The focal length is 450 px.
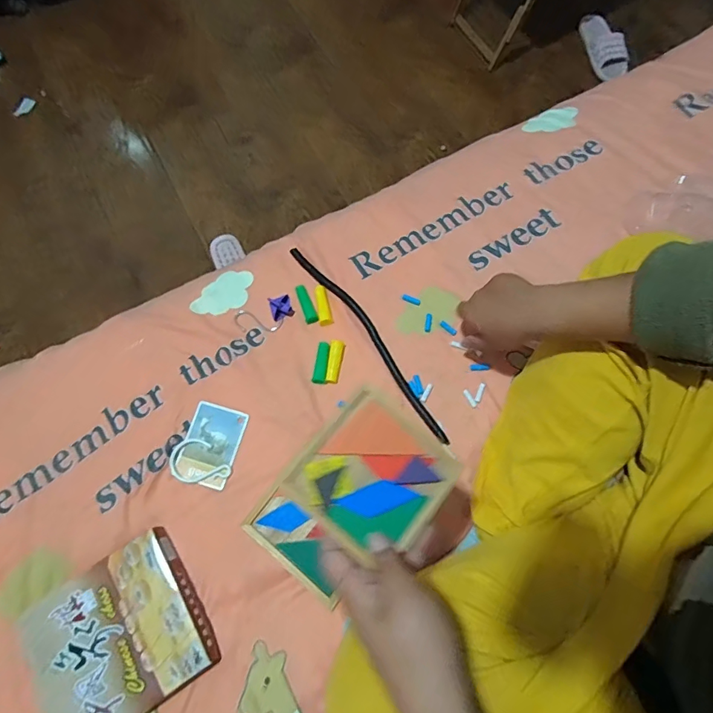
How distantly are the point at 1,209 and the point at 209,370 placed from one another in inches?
43.64

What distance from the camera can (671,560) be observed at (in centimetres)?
39.7

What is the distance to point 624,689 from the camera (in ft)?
1.17

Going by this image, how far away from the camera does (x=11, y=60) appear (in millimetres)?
1464

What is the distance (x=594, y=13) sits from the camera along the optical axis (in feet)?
4.35

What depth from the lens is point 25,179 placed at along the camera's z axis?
1342 millimetres

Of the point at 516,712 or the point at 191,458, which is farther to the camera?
the point at 191,458

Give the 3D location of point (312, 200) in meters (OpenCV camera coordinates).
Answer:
(-0.119, -0.437, 1.252)

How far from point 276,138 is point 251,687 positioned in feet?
4.15

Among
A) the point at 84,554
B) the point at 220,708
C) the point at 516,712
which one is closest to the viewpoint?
the point at 516,712

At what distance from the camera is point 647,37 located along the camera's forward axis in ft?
4.28

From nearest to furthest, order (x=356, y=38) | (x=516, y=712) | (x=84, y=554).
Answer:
(x=516, y=712) → (x=84, y=554) → (x=356, y=38)

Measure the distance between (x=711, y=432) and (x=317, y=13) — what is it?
168.6cm

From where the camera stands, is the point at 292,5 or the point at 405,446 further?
the point at 292,5

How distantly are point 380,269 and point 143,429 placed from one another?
39.3 cm

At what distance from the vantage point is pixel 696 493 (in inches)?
16.51

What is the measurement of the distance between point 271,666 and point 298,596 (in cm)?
7.3

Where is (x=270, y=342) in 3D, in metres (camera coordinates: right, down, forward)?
(-0.119, -0.020, 0.640)

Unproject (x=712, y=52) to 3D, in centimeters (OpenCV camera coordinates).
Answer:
(60.8, -51.9, 73.1)

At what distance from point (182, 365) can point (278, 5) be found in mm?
1563

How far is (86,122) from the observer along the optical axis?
143.0 centimetres

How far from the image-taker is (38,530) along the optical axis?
1.894 feet

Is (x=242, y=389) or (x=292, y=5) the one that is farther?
(x=292, y=5)
